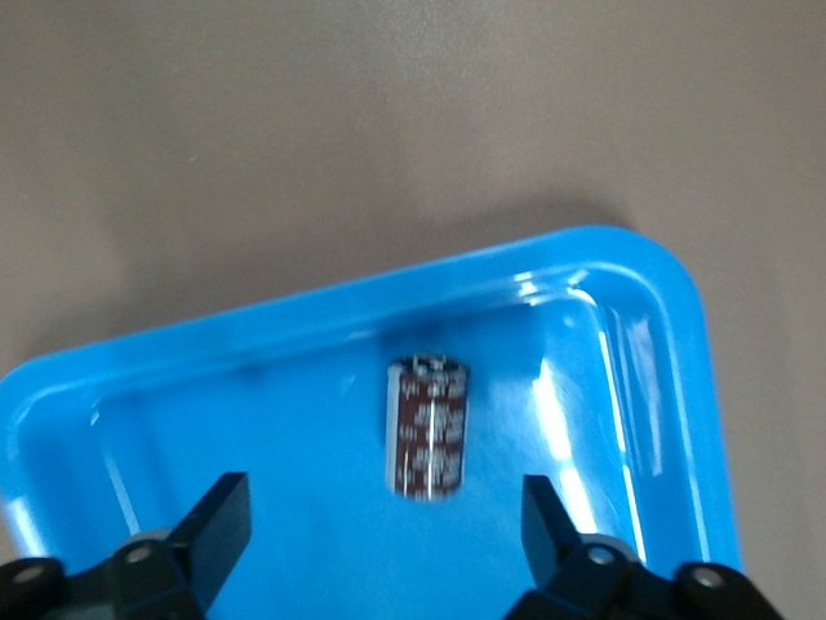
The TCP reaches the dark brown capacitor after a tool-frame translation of 1.4 cm to the right, 2.3 cm up and 1.1 cm forward.
